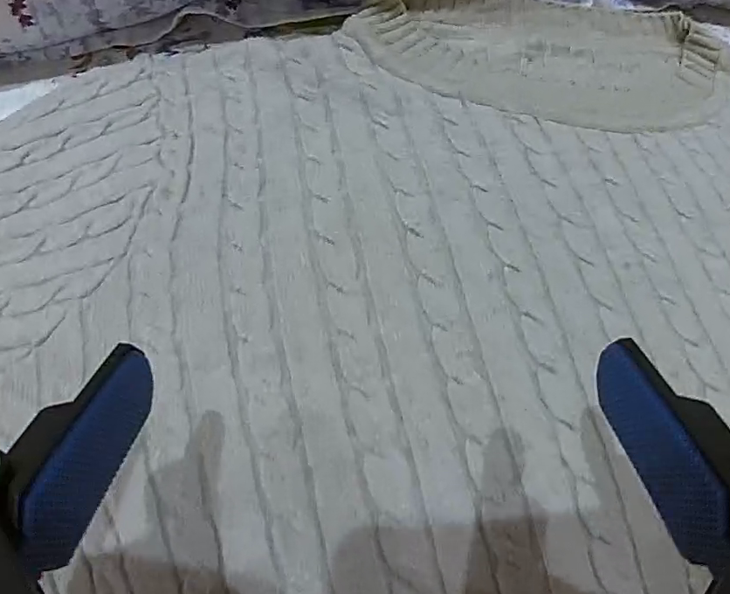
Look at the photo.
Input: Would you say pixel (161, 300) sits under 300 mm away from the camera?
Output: yep
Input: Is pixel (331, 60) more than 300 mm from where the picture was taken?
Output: nope
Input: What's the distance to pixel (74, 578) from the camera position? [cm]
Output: 11.3 cm
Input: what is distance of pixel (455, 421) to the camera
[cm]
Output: 14.5 cm
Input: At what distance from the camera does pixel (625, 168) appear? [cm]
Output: 19.7 cm
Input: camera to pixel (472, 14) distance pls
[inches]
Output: 9.3 in
